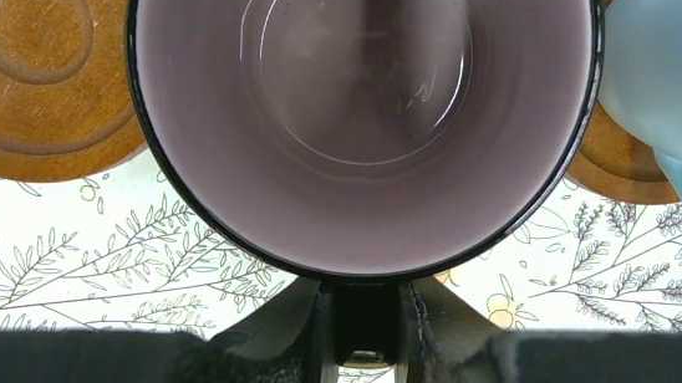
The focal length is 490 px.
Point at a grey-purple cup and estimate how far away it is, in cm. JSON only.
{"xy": [364, 65], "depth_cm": 13.1}
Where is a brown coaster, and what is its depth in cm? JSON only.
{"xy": [51, 118], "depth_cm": 17.2}
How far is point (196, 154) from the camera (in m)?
0.10
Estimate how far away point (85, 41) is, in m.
0.17
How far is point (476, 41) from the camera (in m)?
0.12
